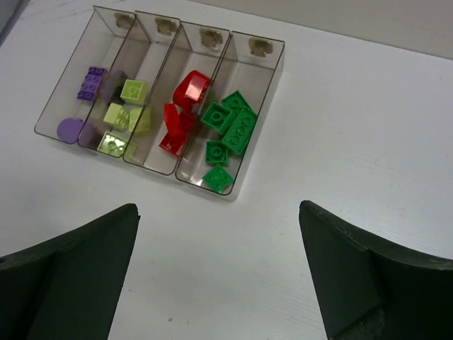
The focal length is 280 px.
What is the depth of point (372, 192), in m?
0.373
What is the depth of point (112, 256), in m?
0.117
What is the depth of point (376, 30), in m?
0.406
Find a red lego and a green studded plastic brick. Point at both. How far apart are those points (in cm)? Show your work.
Red lego: at (189, 92), depth ~ 40.4 cm
Green studded plastic brick: at (217, 178), depth ~ 38.7 cm
Gap in the image plane ~ 13.1 cm
Depth gap = 40.4 - 38.7 = 1.7 cm
Total distance = sqrt(gap in the image plane**2 + depth gap**2) = sqrt(13.1**2 + 1.7**2) = 13.2 cm
